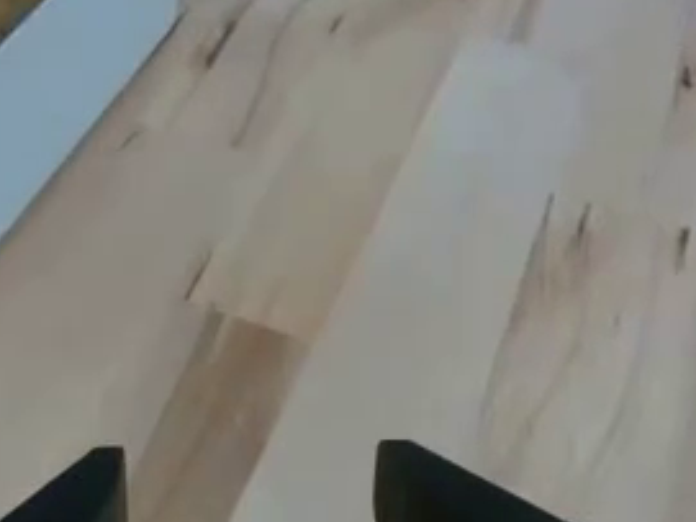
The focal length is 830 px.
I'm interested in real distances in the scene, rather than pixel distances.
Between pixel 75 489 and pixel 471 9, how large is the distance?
284 millimetres

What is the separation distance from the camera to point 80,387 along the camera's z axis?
202mm

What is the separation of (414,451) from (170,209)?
0.536ft

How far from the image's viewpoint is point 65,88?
0.24 meters

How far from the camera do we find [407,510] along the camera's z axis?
9.5cm

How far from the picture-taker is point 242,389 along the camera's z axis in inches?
8.13

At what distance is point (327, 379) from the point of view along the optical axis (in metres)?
0.21

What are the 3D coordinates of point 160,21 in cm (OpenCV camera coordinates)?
(-6.8, -8.6, 30.1)

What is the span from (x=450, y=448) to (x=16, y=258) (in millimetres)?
132

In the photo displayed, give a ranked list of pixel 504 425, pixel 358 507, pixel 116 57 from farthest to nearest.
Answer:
1. pixel 116 57
2. pixel 504 425
3. pixel 358 507

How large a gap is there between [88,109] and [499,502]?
0.704ft

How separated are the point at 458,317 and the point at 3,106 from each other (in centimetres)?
13.4

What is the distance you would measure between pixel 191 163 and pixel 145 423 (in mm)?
101

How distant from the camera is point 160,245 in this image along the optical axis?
0.24 metres

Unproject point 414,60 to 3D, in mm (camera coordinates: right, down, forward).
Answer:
(21, -70, 310)

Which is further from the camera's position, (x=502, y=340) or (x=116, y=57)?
(x=116, y=57)

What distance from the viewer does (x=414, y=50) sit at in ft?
1.03

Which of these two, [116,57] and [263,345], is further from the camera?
[116,57]

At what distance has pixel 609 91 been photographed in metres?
0.30

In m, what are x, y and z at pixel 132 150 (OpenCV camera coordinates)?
(-0.071, -0.037, 0.270)

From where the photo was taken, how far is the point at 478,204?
26.3 cm

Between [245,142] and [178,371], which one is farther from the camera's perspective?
[245,142]

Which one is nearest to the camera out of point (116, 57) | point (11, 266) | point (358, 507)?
point (358, 507)
